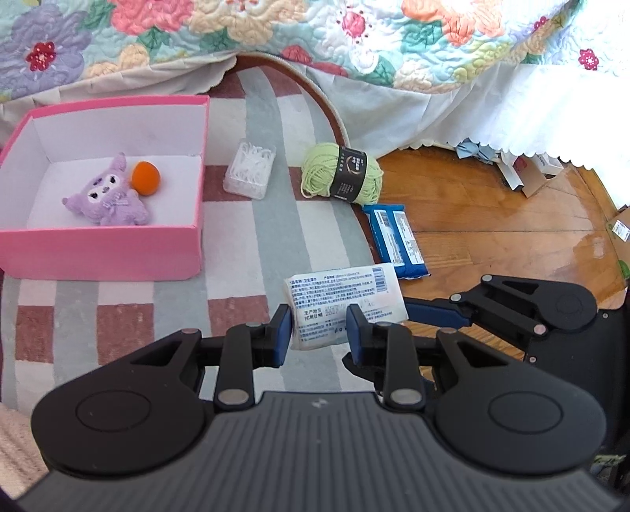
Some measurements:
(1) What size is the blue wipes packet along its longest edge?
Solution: The longest visible dimension of the blue wipes packet is 12.2 centimetres.
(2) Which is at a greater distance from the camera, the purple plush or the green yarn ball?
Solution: Measured from the camera, the farther of the purple plush and the green yarn ball is the green yarn ball.
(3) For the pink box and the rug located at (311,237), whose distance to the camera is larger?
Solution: Of the two, the pink box and the rug located at (311,237), the farther is the rug.
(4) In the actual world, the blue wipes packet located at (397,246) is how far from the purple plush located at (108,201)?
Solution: Measured point to point, the blue wipes packet located at (397,246) and the purple plush located at (108,201) are 39.5 centimetres apart.
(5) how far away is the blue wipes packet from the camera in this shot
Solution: The depth of the blue wipes packet is 41.8 centimetres.
